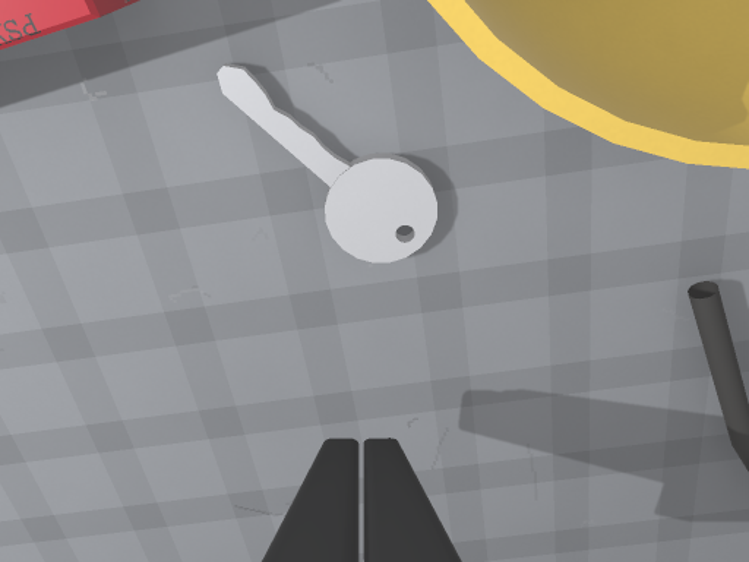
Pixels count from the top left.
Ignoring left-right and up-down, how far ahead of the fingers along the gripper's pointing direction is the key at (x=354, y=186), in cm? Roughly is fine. 2 centimetres
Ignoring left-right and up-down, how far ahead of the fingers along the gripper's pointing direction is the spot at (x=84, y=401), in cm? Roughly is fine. 2 centimetres
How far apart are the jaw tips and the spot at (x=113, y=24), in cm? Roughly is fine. 10 centimetres
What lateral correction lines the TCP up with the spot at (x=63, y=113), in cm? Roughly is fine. 6 centimetres to the left
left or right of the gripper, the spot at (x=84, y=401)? left
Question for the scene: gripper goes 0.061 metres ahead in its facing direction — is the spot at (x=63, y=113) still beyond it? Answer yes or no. no
